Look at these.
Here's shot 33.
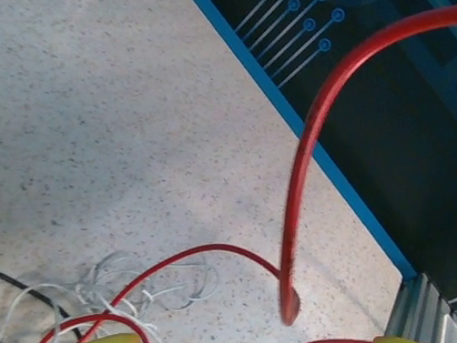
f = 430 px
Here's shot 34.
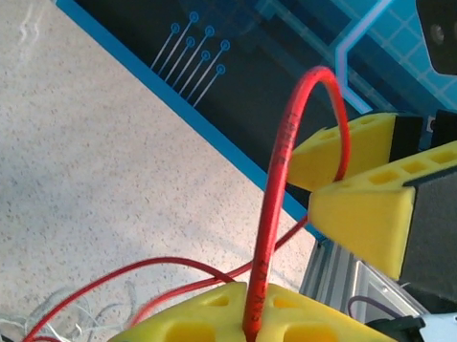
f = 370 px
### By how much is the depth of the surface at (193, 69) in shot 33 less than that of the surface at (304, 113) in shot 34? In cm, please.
11.7 centimeters

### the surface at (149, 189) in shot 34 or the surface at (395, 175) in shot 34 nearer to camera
the surface at (395, 175) in shot 34

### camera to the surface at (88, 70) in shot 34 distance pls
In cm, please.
about 59.7 centimeters

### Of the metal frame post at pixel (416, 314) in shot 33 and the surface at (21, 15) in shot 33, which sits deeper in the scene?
the metal frame post at pixel (416, 314) in shot 33

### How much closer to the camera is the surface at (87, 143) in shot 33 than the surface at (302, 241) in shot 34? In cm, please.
27.7 centimeters

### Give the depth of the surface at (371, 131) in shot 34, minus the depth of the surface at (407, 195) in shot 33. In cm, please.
-43.5 centimeters

